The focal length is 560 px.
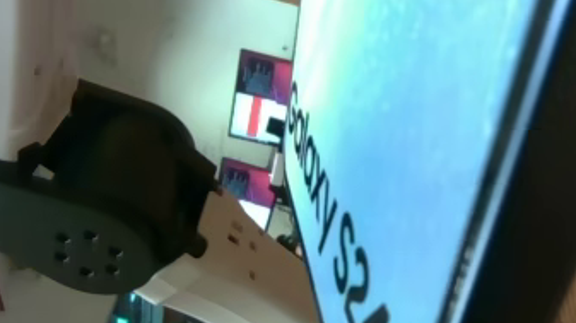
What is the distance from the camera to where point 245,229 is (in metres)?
0.325

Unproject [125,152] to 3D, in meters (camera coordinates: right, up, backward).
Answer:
(-0.078, 0.003, -0.285)

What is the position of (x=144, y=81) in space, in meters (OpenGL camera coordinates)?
(-0.908, 0.508, -3.799)

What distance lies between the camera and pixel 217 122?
12.472ft

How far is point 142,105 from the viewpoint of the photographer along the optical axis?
314 mm

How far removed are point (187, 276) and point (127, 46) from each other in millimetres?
3679

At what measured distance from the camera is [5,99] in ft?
0.802

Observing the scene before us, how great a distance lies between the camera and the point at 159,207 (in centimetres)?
27.6

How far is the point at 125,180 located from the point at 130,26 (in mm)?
3655

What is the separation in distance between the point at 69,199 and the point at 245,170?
2632 mm

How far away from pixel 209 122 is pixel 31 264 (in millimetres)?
3573

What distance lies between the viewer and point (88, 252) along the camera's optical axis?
27.1 centimetres

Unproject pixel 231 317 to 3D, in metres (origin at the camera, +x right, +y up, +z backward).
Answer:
(-0.031, -0.089, -0.316)

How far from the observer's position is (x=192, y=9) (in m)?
3.630

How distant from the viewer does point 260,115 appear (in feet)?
9.153

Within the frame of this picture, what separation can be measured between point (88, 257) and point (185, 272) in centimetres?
4.7

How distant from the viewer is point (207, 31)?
3650mm
